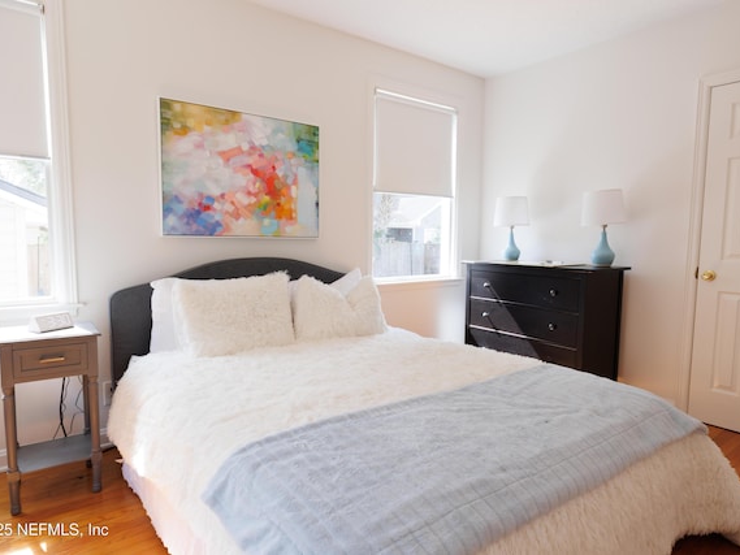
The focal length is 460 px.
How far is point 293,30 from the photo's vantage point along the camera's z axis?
9.97 feet

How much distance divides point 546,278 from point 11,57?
3.23 m

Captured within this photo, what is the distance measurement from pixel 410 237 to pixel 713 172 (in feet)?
6.95

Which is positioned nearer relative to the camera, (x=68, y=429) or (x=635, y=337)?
(x=68, y=429)

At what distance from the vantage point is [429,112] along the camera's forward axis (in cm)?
382

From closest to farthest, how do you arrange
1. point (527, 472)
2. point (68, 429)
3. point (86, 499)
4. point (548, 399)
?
1. point (527, 472)
2. point (548, 399)
3. point (86, 499)
4. point (68, 429)

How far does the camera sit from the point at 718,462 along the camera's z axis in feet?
5.39

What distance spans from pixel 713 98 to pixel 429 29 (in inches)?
73.2

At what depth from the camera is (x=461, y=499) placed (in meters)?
1.05

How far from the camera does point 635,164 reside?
3.20 metres

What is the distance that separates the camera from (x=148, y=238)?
2.62 meters

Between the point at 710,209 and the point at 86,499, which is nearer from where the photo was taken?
the point at 86,499

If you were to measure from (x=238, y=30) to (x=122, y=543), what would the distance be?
2.73m

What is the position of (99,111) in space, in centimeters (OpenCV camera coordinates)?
(-140, -87, 243)

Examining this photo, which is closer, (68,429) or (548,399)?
(548,399)

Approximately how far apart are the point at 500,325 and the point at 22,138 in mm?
3124

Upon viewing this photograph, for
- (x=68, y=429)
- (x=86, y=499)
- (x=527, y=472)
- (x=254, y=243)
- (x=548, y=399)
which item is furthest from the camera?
(x=254, y=243)

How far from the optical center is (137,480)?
2.02 meters

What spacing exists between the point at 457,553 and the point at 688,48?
11.2 feet

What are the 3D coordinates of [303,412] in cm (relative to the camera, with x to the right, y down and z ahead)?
(-22, 44, 151)

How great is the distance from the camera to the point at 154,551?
1.75 metres

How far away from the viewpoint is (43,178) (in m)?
2.40

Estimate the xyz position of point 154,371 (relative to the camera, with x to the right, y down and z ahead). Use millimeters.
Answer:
(-968, 420, 2095)
